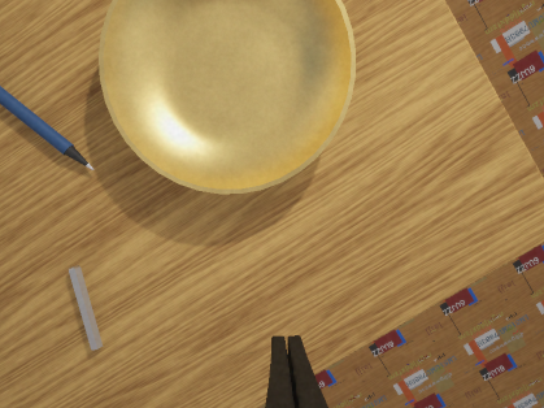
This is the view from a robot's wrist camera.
Question: Assess if point (282, 361) is at a larger distance from the camera than the bowl at (227, 64). (yes/no)
Answer: No.

Question: What's the z-distance of the pen at (16, 107) from the camera? Write numbers in words.
Answer: Ten inches.

Question: Estimate how far from the lens point (35, 228) is. Write numbers in words.
Answer: Eleven inches.

Question: Range to point (466, 295)? Write numbers in words.
Answer: Forty-eight inches.

Question: Camera distance of point (478, 144)? Write numbers in words.
Answer: Eleven inches.

Question: How far does the camera sit from point (109, 135)? Write numbers in words.
Answer: Eleven inches.

Question: Less than 19 inches between the lens and point (225, 13)? (yes/no)
Answer: Yes.

